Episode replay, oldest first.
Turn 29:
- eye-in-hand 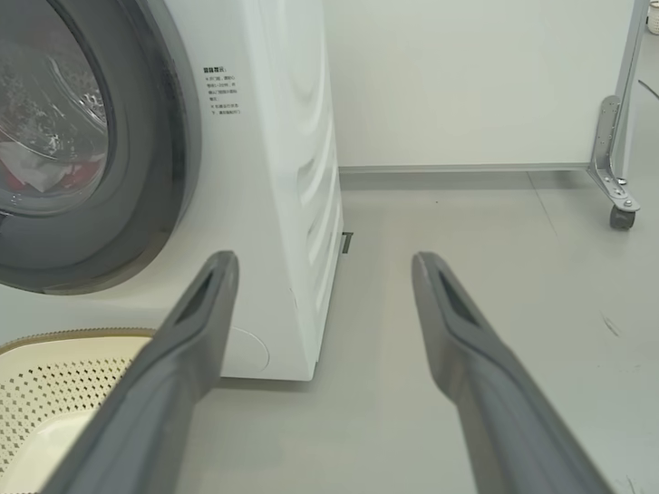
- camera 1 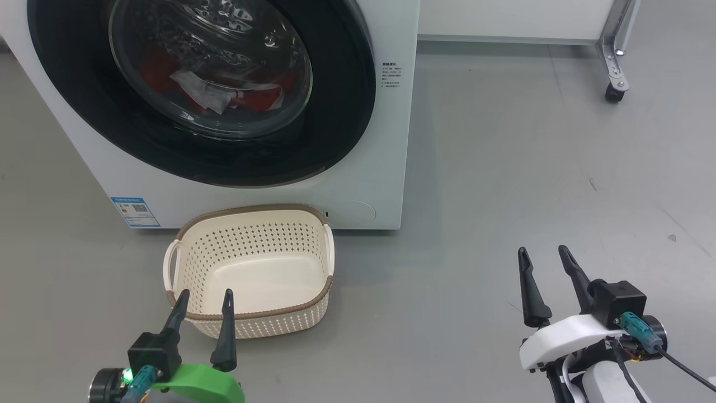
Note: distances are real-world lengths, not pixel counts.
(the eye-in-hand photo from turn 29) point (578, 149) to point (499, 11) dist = 32.0 centimetres
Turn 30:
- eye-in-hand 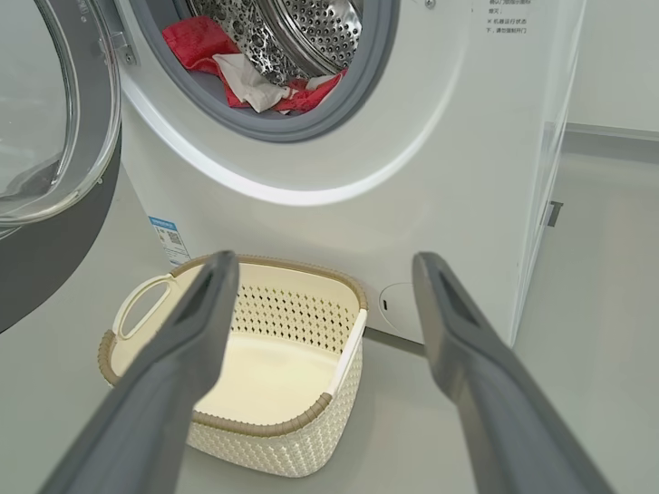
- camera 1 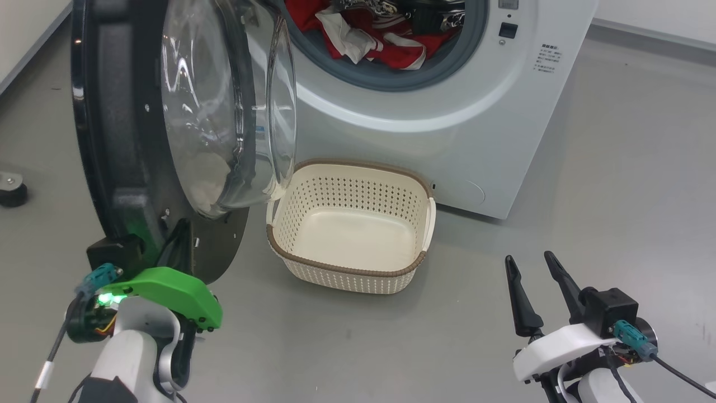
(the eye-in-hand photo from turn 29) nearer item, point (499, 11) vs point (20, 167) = point (20, 167)
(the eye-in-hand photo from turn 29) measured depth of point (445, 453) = 50.7 centimetres
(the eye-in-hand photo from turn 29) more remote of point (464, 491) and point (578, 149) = point (578, 149)
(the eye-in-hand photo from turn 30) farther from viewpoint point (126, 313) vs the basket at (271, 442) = point (126, 313)
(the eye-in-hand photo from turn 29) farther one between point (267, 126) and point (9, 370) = point (9, 370)
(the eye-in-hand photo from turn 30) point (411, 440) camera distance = 48.5 centimetres
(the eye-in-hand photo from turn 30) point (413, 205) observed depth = 44.6 centimetres
